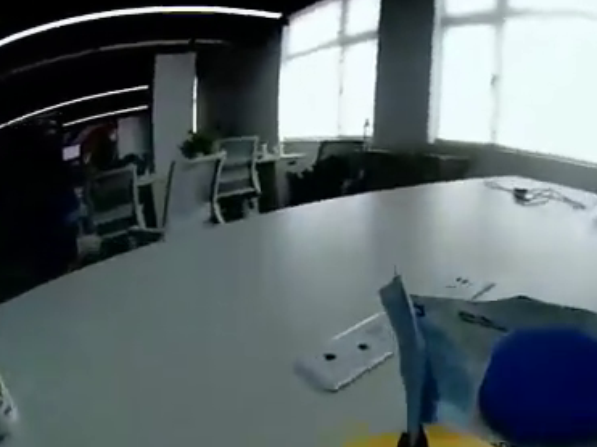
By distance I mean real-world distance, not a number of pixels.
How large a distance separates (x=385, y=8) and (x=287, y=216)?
303.4 centimetres

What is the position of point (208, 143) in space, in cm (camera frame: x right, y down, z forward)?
(-87.6, -75.6, 309.3)

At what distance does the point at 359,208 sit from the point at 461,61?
2242 millimetres

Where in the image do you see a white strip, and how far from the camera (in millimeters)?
[346, 352], 296 millimeters

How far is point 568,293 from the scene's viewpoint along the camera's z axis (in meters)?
0.344

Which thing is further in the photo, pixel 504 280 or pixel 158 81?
pixel 158 81

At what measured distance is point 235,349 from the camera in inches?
12.55

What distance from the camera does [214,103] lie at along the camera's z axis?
18.569 ft

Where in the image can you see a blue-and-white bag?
[562, 388]

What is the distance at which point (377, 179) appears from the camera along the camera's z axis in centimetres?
279.4

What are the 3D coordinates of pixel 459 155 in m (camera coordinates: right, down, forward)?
(1.221, -0.578, 2.435)

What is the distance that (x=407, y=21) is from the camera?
266.3 centimetres

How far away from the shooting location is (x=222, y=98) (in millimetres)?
5453

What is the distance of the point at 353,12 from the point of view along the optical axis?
127.58 inches

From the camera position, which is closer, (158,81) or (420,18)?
(420,18)

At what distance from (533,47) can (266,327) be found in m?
2.596

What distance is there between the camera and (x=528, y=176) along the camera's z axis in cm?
197.6

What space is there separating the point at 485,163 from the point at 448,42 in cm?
112.6

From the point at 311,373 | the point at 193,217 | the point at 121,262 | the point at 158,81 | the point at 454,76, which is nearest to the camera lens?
the point at 311,373

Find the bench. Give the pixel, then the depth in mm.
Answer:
(176, 372), 291 mm
